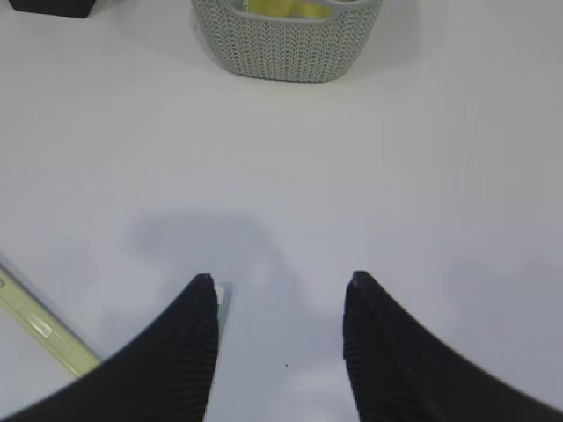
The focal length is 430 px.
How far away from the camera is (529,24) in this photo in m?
0.418

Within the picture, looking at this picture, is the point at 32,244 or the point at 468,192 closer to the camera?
the point at 32,244

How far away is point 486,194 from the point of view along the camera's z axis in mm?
329

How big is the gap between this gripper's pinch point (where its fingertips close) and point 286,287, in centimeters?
17.5

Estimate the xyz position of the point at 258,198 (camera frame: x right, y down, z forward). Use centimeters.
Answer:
(-1.9, 0.3, 32.4)

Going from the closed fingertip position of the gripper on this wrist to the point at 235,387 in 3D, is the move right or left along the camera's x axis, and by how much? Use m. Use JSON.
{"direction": "left", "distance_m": 0.028}

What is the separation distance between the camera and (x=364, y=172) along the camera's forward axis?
1.102ft

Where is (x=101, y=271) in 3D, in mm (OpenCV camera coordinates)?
(-123, 52, 295)

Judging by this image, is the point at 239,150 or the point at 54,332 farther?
the point at 239,150

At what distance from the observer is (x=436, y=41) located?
0.404 m

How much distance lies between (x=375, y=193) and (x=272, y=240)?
0.087m

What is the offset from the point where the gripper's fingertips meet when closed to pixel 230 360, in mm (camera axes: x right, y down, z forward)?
(-32, 78, 149)

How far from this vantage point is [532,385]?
267 mm

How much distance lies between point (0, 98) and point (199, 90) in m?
0.164

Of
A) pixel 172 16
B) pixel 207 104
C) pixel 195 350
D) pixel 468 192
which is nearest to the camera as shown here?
pixel 195 350

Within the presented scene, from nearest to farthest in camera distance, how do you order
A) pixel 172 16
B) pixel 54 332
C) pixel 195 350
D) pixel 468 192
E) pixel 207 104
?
pixel 195 350 → pixel 54 332 → pixel 468 192 → pixel 207 104 → pixel 172 16

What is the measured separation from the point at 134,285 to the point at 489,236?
25.1cm

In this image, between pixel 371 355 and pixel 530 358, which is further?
pixel 530 358

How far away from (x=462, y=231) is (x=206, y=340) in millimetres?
259

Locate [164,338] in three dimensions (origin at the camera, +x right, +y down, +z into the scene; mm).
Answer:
(-23, 28, 83)

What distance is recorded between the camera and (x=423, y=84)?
38.0cm

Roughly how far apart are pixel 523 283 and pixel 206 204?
229 millimetres

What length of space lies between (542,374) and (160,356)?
27.8 centimetres

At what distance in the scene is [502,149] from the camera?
0.348 metres

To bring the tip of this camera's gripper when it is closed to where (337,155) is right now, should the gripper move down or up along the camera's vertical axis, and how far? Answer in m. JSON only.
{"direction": "up", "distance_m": 0.057}

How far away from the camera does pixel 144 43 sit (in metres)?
0.398

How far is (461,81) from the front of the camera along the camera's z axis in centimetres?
38.3
